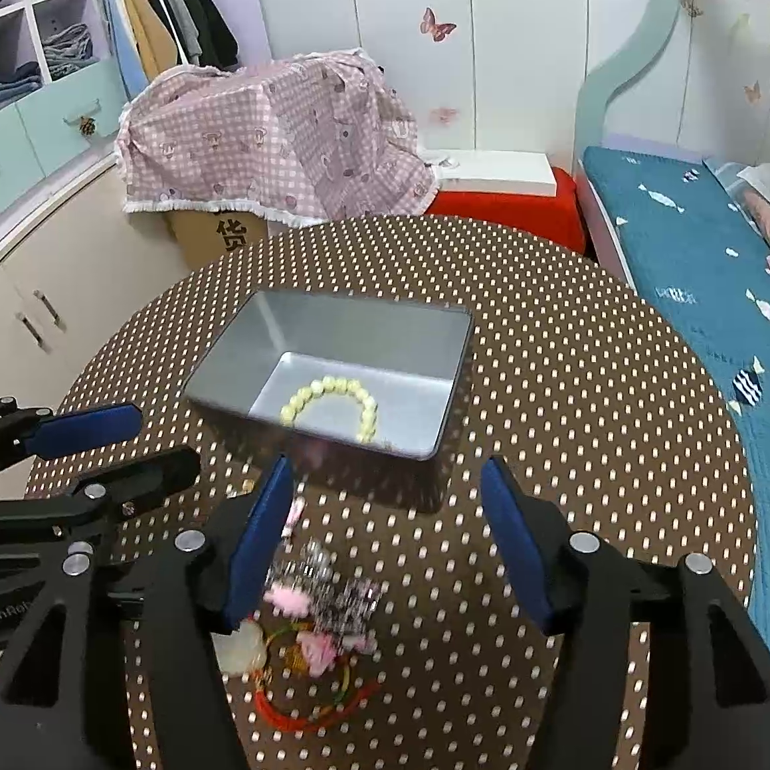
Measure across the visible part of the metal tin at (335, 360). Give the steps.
Real size ≈ 10.7 cm
Endpoints: (306, 474), (352, 295)
Size in the image = √((352 - 306)² + (474 - 295)²) = 185 px
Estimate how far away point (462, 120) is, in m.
1.317
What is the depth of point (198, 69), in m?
0.995
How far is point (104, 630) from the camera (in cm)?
4.9
